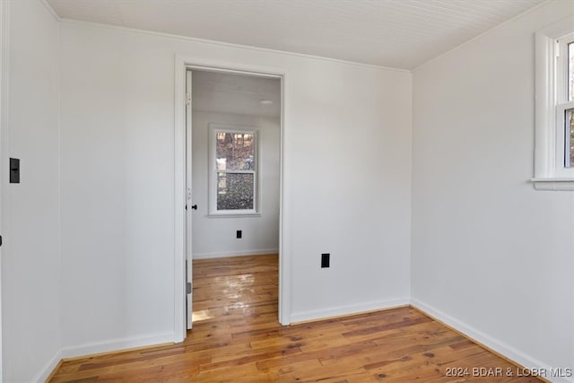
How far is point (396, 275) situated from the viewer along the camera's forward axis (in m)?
2.82

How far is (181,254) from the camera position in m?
2.18

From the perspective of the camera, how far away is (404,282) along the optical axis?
2.85 meters

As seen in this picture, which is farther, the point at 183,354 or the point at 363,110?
the point at 363,110

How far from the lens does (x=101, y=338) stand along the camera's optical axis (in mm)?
2025

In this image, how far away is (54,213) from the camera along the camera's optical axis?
6.10 ft

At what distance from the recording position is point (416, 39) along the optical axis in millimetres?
2205

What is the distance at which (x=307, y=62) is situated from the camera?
249cm

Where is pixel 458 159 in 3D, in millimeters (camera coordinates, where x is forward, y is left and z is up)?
(2338, -1378, 259)

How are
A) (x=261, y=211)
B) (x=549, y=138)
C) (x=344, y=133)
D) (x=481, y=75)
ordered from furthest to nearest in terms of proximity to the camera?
(x=261, y=211) → (x=344, y=133) → (x=481, y=75) → (x=549, y=138)

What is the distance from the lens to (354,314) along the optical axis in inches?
104

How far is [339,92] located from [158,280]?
213cm

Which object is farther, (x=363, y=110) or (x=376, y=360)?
(x=363, y=110)

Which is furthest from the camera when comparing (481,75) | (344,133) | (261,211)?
(261,211)

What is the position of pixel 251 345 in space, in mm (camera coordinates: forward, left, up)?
(2133, 259, -1129)

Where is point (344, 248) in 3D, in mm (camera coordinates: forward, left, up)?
(2650, -526, -522)

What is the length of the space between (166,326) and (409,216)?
7.66ft

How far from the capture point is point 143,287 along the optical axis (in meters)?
2.11

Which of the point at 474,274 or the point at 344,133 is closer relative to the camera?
the point at 474,274

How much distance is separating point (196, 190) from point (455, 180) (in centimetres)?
361

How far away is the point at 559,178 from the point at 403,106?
1.42 m

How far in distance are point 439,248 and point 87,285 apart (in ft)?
9.04

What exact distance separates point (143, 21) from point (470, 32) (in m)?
2.28
